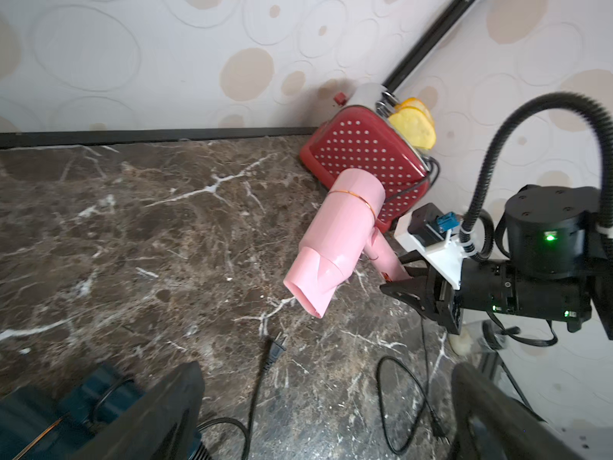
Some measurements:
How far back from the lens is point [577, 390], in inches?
23.7
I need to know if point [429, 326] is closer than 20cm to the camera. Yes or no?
No
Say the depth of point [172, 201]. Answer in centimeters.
40.7
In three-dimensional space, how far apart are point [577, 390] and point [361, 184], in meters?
0.813
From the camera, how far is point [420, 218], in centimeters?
26.3
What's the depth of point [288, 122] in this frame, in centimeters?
66.2
